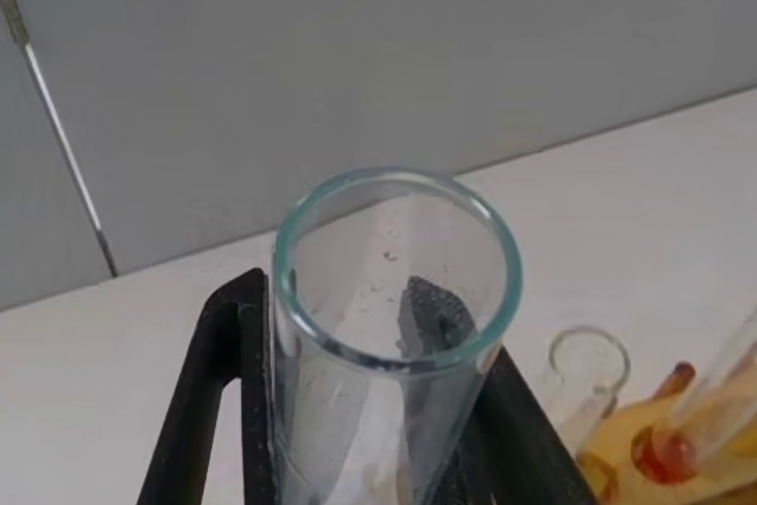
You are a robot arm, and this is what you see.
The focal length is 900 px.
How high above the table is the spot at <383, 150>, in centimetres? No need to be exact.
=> About 4 centimetres.
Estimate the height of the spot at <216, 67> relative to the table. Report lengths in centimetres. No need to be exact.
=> About 12 centimetres.
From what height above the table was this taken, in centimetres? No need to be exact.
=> About 37 centimetres.
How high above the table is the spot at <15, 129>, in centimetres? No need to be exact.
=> About 12 centimetres.
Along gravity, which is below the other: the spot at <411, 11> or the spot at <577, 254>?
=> The spot at <577, 254>.
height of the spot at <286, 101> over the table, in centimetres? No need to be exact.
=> About 9 centimetres.
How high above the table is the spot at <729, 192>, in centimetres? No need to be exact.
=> About 0 centimetres.
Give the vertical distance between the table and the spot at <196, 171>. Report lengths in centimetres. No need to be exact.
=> About 6 centimetres.
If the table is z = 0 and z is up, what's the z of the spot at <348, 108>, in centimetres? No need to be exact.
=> About 7 centimetres.
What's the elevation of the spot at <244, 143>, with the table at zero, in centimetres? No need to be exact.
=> About 7 centimetres.
